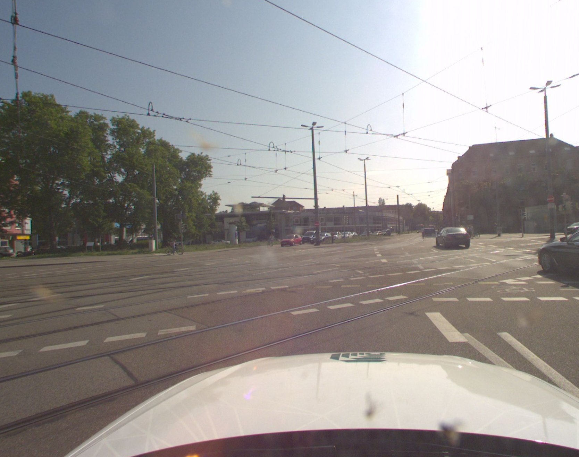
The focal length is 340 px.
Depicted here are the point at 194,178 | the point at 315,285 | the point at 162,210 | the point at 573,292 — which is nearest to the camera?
the point at 573,292

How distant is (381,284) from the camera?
344 inches

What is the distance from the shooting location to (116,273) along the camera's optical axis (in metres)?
17.9

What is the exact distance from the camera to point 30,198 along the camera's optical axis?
50847 millimetres

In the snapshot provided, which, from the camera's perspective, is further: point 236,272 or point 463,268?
point 236,272

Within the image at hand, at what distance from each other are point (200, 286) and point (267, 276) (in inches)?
98.1

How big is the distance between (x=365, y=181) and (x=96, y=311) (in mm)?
54460

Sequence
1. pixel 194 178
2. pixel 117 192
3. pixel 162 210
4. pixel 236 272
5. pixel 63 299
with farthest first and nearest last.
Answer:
pixel 194 178 → pixel 162 210 → pixel 117 192 → pixel 236 272 → pixel 63 299

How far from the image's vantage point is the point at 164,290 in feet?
35.1

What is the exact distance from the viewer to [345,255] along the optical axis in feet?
67.7

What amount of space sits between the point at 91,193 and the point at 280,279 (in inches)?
1737

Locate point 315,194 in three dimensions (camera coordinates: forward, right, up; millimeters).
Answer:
(38628, 3293, 3846)

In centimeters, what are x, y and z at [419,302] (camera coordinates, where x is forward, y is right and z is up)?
(631, 258, -144)

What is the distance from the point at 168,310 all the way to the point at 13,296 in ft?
22.5

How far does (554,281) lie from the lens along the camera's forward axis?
7515mm

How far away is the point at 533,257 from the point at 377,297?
10188 millimetres

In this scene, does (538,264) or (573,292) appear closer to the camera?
(573,292)

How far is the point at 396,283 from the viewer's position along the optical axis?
8.81m

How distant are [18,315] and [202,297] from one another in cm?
352

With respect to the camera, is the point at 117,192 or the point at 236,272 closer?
the point at 236,272

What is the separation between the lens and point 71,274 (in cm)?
1949

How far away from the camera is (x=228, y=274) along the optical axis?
46.1 ft

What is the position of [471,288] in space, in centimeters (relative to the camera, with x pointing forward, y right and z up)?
(725, 427, -140)
